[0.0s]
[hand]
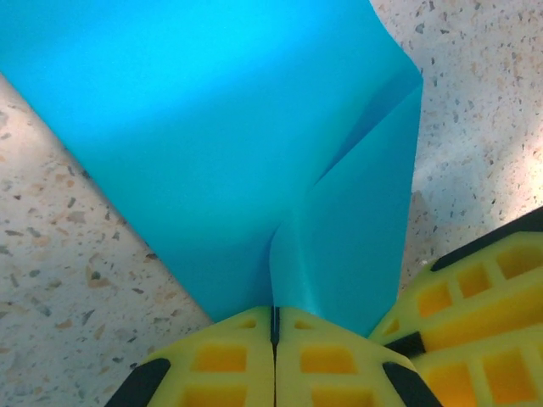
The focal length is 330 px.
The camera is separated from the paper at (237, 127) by 8.6 cm.
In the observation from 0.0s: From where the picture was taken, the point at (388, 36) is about 10.5 cm away.
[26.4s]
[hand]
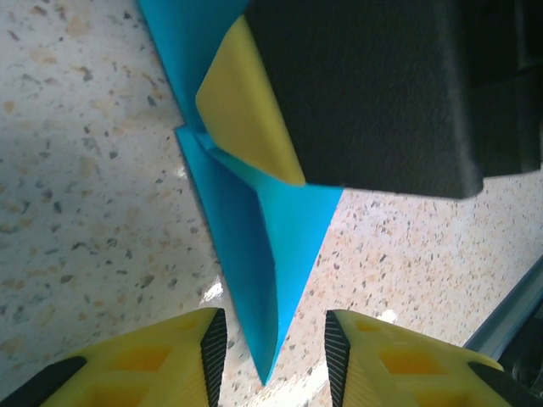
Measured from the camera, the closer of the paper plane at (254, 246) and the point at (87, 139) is the point at (87, 139).
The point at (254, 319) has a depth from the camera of 12.0 cm.
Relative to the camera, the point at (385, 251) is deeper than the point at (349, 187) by 9.8 cm.
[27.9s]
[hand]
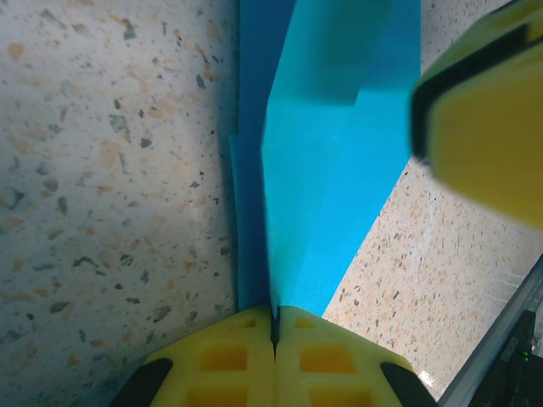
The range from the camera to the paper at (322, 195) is 10.5 cm.
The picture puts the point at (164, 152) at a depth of 7.0 cm.
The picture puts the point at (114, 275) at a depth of 6.6 cm.
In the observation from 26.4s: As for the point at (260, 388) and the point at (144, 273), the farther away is the point at (260, 388).
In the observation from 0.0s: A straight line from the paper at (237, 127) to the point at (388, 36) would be 6.0 cm long.
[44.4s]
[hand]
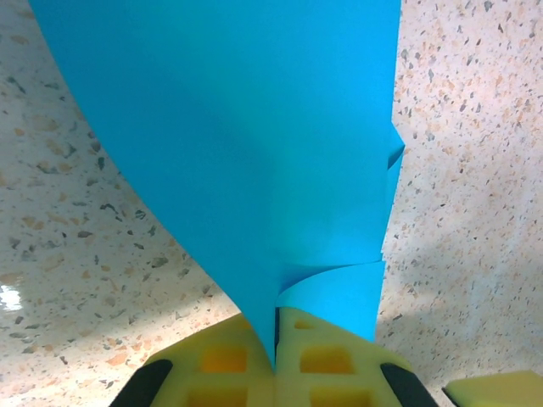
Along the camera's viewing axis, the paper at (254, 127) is 9.3 cm out.
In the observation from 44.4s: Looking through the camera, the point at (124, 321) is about 9.4 cm away.
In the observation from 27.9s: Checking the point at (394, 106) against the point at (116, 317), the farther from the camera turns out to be the point at (394, 106).
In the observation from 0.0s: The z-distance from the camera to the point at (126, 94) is 7.5 cm.
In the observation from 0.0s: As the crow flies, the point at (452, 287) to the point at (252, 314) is 5.5 cm.
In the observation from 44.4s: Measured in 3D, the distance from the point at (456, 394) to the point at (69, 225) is 12.6 cm.
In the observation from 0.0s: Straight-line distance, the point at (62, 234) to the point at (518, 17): 17.8 cm.
